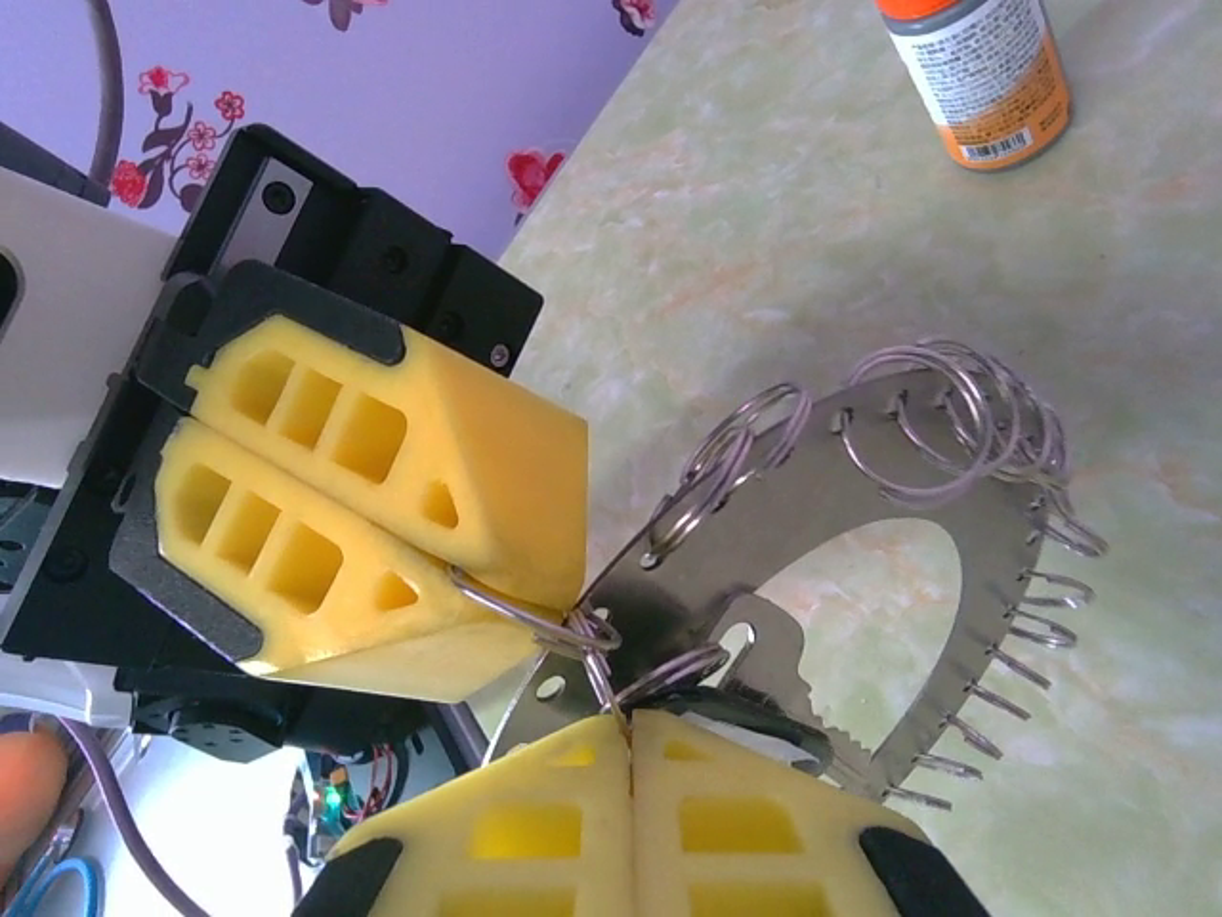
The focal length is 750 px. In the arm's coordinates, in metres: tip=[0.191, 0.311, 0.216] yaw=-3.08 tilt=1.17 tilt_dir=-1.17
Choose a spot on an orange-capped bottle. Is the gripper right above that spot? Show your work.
Orange-capped bottle: pixel (982, 58)
Going straight down, the gripper lands at: (1050, 879)
Gap right in the image: about 0.084 m (as if seen from straight overhead; perspective puts the point's pixel left of the landing spot)
Gap up in the image: about 0.268 m
Image right, in the arm's axes = (cos(yaw), sin(yaw)) = (cos(-3.08), sin(-3.08)) = (-0.998, -0.062)
Image up, in the arm's axes = (-sin(yaw), cos(yaw)) = (0.062, -0.998)
Move = gap right * image right + gap up * image up = 0.084 * (-0.998, -0.062) + 0.268 * (0.062, -0.998) = (-0.067, -0.273) m
Goal = tip + move = (0.191, 0.311) + (-0.067, -0.273) = (0.124, 0.038) m
Distance to move = sqrt((-0.067)^2 + (-0.273)^2) = 0.281 m
Lined up (within 0.02 m)? 0.281 >= 0.02, so no
